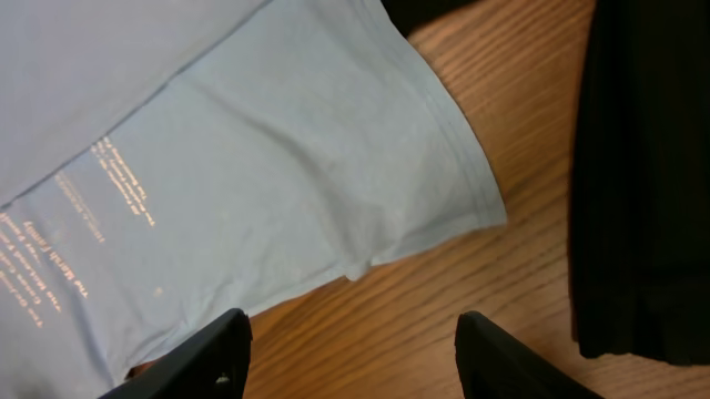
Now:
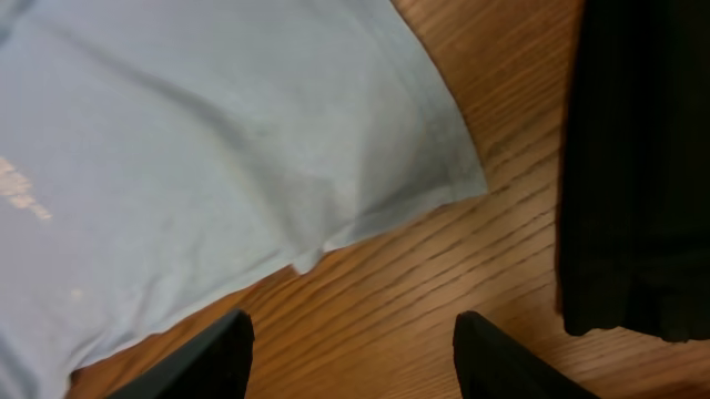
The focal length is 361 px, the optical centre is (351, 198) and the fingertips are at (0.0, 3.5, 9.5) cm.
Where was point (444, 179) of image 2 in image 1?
[472, 209]
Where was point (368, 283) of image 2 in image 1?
[406, 299]
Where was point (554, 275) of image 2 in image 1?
[569, 302]
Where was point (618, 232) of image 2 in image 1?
[620, 261]
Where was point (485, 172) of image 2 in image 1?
[506, 206]
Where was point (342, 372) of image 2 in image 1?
[376, 387]
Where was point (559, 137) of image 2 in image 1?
[567, 181]
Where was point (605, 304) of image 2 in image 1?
[614, 328]
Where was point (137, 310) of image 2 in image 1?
[205, 310]
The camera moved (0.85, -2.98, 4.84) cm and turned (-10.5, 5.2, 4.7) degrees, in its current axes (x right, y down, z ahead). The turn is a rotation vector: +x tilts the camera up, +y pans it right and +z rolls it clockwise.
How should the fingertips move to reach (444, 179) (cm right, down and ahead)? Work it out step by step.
Match in image 1: (472, 209)
Lens distortion: small
Corrected for the turn = (472, 209) rotated by (10.5, -5.2, -4.7) degrees = (436, 134)
Shift in y = 134 - 179 = -45 px
Pixels from centre = 134 - 198 = -64 px
Depth = (focal length × move down - pixels from centre × move ahead) / shift = (361 × (-2.98) - (-64) × 4.84) / (-45) = (-1075.78 - (-309.76)) / (-45) = -766.02 / (-45) = 17.0 cm
Right of the camera = (x - centre x) × depth / focal length = (444 - 351) × 17.0 / 361 = 4.4 cm
Down from the camera = (y - centre y) × depth / focal length = (179 - 198) × 17.0 / 361 = -0.9 cm
Offset = (right, down, depth) - fingertips = (4.4, -0.9, 17.0) - (0.0, 3.5, 9.5) = (4.4, -4.4, 7.5) cm
Between the fingers? no
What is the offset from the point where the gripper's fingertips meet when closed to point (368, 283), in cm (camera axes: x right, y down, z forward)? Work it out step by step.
Match in image 1: (406, 299)
Lens distortion: small
Corrected for the turn = (406, 299) rotated by (10.5, -5.2, -4.7) degrees = (377, 227)
Shift in y = 227 - 283 = -56 px
Pixels from centre = 227 - 198 = 29 px
Depth = (focal length × move down - pixels from centre × move ahead) / shift = (361 × (-2.98) - 29 × 4.84) / (-56) = (-1075.78 - 140.36) / (-56) = -1216.14 / (-56) = 21.7 cm
Right of the camera = (x - centre x) × depth / focal length = (368 - 351) × 21.7 / 361 = 1.0 cm
Down from the camera = (y - centre y) × depth / focal length = (283 - 198) × 21.7 / 361 = 5.1 cm
Offset = (right, down, depth) - fingertips = (1.0, 5.1, 21.7) - (0.0, 3.5, 9.5) = (1.0, 1.6, 12.2) cm
Between the fingers? no
